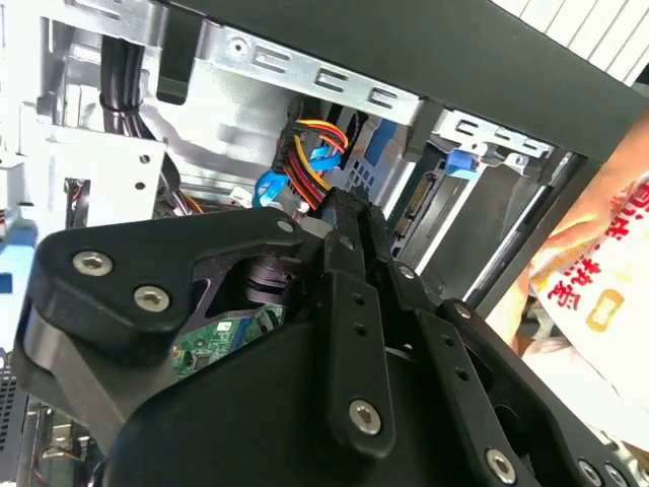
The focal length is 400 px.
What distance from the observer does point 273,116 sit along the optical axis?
1.024 ft

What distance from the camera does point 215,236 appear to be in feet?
0.306

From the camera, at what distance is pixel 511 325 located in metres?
0.570

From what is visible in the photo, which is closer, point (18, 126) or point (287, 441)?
point (287, 441)

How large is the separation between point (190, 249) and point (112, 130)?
0.090 metres

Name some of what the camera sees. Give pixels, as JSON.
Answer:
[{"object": "blue disk wire", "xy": [268, 188]}]

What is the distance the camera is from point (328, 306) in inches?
3.40

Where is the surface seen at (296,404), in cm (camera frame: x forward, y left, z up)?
(6.8, 0.4, -2.7)

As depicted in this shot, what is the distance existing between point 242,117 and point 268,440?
0.278 m

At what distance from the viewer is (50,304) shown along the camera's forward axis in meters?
0.065

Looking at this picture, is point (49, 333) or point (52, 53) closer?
point (49, 333)

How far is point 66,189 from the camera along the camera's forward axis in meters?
0.129

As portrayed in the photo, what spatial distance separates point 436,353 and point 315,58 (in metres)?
0.095

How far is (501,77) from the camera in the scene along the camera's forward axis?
159mm

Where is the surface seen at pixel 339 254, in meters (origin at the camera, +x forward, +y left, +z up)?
(0.119, -0.005, -0.004)

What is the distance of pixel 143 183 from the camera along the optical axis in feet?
0.452

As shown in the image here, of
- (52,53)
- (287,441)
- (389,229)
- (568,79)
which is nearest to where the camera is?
(287,441)

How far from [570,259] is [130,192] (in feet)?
2.399
